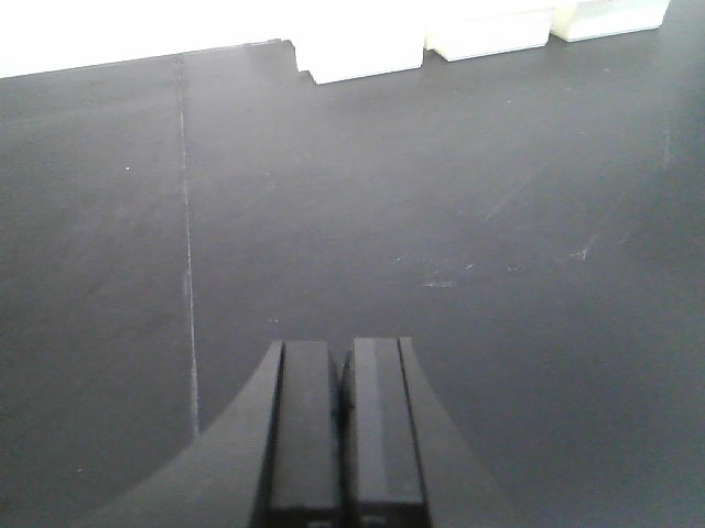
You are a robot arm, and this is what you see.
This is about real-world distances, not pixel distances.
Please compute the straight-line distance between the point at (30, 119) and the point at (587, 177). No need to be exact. 57 centimetres
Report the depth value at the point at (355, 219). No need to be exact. 40 centimetres
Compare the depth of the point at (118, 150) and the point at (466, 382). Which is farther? the point at (118, 150)
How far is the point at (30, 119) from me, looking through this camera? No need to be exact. 60 centimetres
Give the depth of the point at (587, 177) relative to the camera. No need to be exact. 42 centimetres
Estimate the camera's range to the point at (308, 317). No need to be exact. 32 centimetres
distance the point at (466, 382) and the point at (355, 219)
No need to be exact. 16 centimetres
